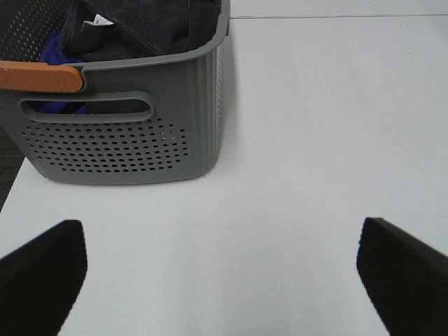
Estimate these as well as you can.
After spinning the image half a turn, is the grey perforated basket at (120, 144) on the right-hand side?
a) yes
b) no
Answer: a
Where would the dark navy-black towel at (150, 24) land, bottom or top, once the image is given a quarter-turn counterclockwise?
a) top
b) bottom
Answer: b
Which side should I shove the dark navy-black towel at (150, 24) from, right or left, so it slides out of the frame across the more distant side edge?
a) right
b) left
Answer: b
